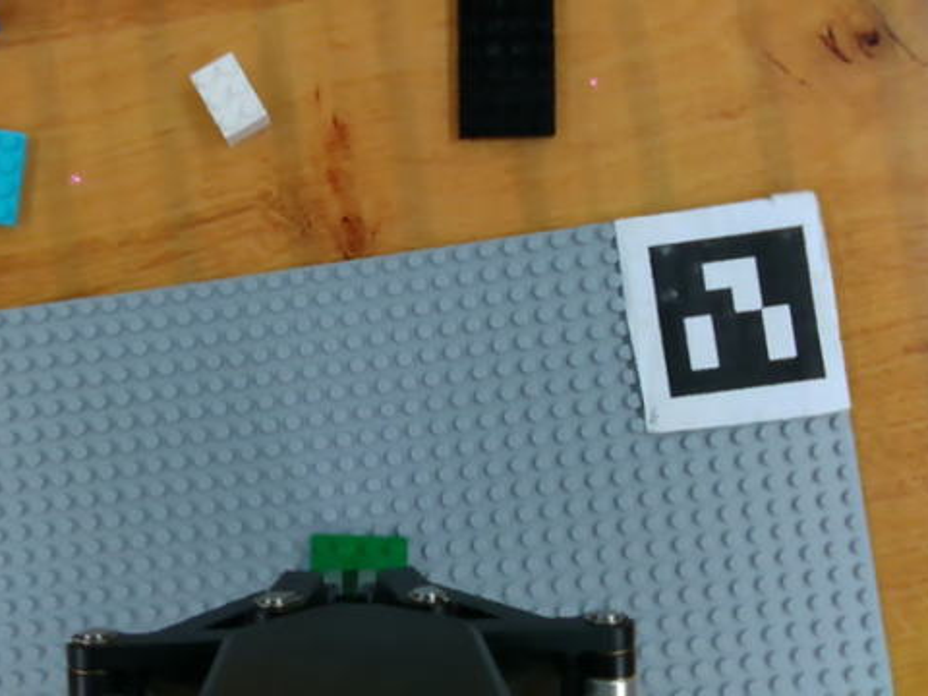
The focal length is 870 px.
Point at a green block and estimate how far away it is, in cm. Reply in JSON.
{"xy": [343, 551], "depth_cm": 27.8}
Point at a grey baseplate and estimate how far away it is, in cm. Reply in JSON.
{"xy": [142, 434], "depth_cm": 28.8}
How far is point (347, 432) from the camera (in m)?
0.28
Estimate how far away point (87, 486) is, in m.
0.29
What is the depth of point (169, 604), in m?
0.28
